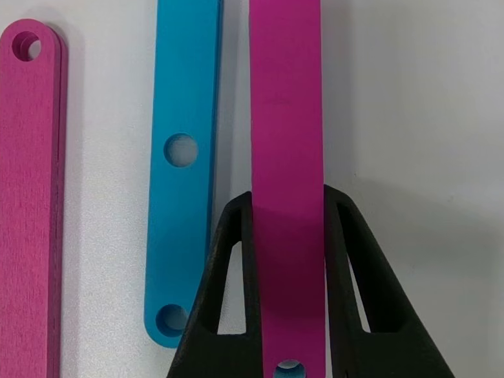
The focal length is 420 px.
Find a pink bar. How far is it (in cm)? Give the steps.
Pixel: (286, 28)
Opposite edges: (252, 196), (323, 195)
Size in the image = sqrt((323 - 252)**2 + (196 - 195)**2) = 71 px
Physical size ~ 1.9 cm
Depth = focal length * physical size / size in the image = 420 * 1.9 / 71 = 11.2 cm
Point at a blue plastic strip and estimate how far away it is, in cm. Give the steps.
Pixel: (189, 22)
Opposite edges: (151, 164), (213, 166)
Size in the image = sqrt((213 - 151)**2 + (166 - 164)**2) = 62 px
Physical size ~ 1.9 cm
Depth = focal length * physical size / size in the image = 420 * 1.9 / 62 = 12.9 cm
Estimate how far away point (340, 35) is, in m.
0.129
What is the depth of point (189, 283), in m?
0.124
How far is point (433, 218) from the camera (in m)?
0.128
